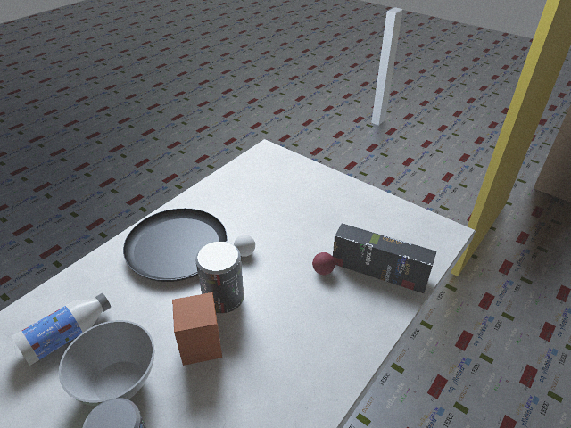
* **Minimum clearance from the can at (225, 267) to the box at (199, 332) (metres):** 0.024 metres
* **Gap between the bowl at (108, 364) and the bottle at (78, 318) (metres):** 0.051 metres
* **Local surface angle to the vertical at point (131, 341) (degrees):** 26°
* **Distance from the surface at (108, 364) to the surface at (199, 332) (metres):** 0.167 metres
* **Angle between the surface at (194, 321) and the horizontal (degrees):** 0°
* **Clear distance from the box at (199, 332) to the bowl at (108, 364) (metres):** 0.032 metres
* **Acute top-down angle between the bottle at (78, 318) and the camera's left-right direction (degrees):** 43°
